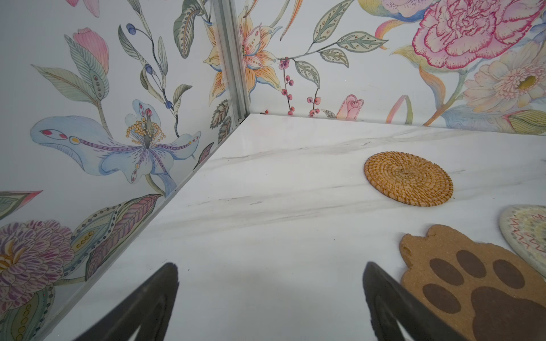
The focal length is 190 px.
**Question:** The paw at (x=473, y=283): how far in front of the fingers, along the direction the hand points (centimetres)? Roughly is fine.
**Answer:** 4

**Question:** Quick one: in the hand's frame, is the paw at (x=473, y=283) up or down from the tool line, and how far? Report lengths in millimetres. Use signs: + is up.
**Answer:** -71

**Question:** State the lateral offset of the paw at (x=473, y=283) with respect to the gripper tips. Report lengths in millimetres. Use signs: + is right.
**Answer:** 176

